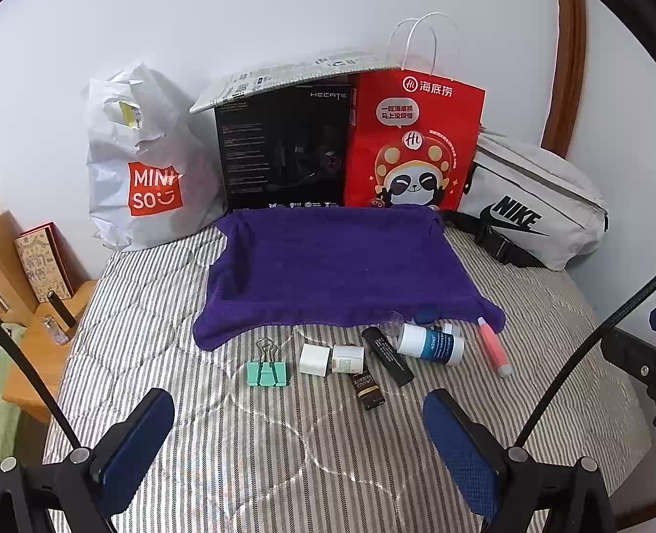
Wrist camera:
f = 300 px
Is the surface at (408, 405) more distant from the camera than 0.1 meters?
yes
Tell me the distance from the viewpoint to the surface at (260, 515). A rough figure will do.
0.19 meters
Estimate the depth separation of the surface at (312, 58) relative to the surface at (486, 315). A rough figure will do.
0.07 meters
From the camera's point of view, is the surface at (410, 181) or the surface at (246, 399) farther away?
the surface at (410, 181)
